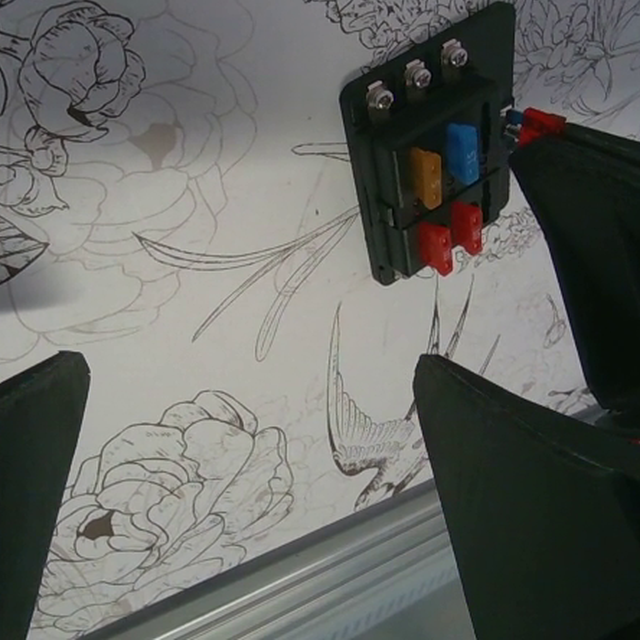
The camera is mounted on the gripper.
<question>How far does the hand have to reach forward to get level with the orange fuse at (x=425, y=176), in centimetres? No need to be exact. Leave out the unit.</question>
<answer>6</answer>
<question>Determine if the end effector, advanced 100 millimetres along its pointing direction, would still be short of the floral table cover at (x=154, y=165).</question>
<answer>no</answer>
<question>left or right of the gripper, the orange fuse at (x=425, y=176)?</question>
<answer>right</answer>
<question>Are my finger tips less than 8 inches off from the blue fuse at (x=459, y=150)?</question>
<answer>yes</answer>
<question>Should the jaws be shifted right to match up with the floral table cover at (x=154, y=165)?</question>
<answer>no</answer>
